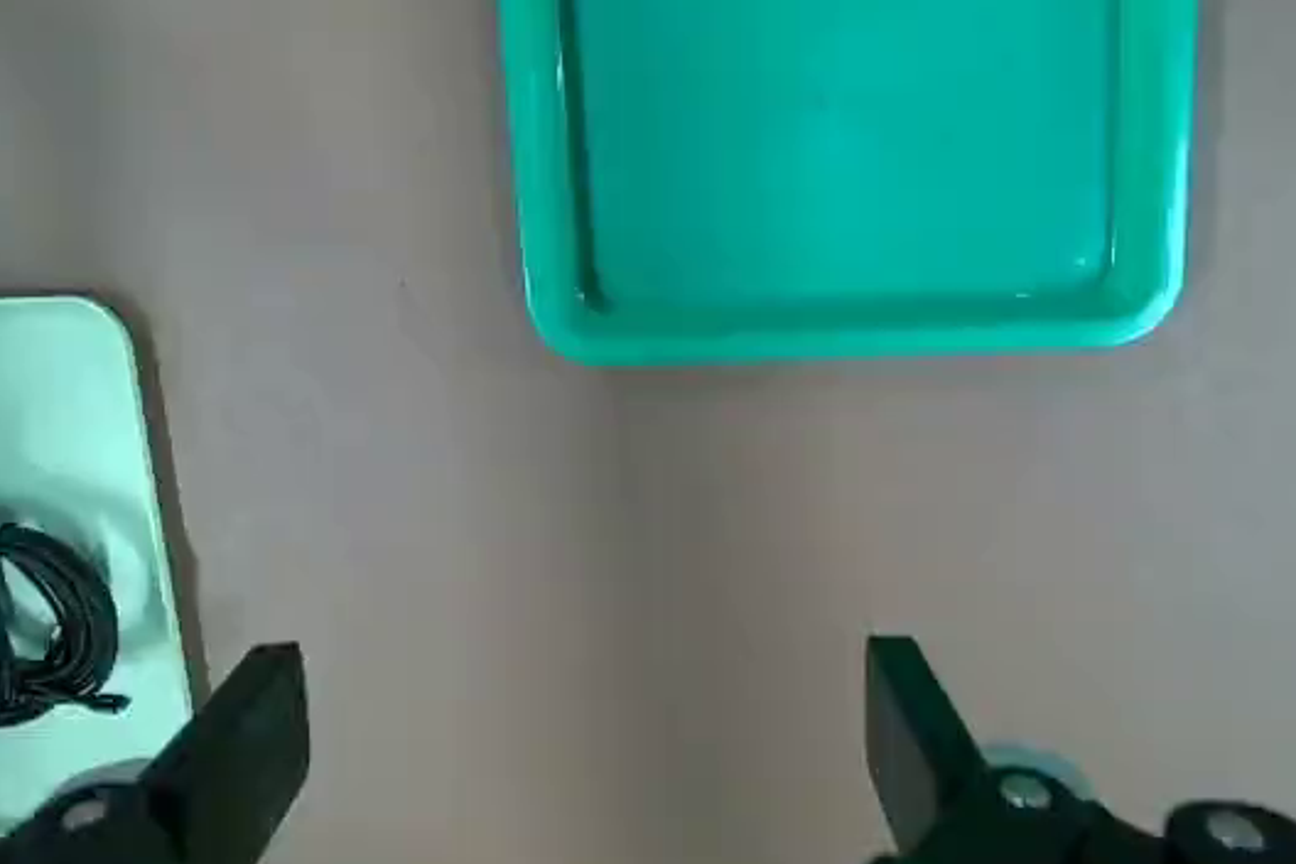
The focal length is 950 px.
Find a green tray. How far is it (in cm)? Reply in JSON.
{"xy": [852, 67], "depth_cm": 49.4}
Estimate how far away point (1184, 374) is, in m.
0.50
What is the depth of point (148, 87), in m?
0.55
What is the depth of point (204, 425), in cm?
58.5
